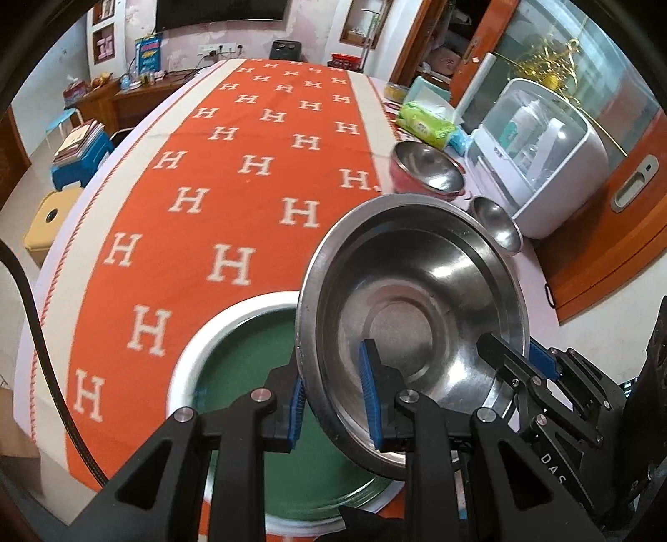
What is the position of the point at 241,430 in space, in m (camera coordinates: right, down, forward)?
(-0.026, 0.042, 0.061)

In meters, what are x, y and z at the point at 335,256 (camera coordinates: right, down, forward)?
(0.001, -0.011, 0.109)

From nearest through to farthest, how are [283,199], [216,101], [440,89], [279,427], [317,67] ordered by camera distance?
[279,427]
[283,199]
[216,101]
[440,89]
[317,67]

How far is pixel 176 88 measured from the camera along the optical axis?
1.212 m

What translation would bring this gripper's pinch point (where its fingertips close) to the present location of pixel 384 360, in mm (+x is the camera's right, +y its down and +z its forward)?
(32, 12, 18)

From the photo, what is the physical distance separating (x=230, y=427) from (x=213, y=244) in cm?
23.9

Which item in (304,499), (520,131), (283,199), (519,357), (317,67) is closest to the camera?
(519,357)

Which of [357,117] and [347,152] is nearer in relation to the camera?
[347,152]

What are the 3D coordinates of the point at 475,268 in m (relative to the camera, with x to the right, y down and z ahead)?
(0.098, -0.010, 0.156)

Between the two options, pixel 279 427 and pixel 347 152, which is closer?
pixel 279 427

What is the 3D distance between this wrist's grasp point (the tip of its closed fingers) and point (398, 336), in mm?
50

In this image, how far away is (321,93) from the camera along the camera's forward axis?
0.523 meters

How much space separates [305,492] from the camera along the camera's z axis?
0.160 metres

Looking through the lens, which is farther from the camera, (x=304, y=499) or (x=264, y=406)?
(x=304, y=499)

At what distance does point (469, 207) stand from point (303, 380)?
350mm

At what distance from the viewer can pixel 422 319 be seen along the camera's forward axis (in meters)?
0.165

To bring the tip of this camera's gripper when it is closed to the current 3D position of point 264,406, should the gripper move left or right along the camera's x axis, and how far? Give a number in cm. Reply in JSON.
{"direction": "left", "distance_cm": 2.1}

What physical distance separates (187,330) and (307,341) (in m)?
0.175

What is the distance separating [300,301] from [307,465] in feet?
0.538

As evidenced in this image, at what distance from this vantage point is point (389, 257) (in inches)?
6.10

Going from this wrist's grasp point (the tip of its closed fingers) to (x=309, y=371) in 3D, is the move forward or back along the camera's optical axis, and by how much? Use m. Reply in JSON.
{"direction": "back", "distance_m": 0.039}

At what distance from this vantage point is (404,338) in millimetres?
158

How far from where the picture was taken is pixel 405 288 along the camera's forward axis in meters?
0.165

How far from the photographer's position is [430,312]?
6.56 inches

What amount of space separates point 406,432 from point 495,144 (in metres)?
0.533

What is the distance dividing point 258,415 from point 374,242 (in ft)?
0.348

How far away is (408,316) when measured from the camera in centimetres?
16.3
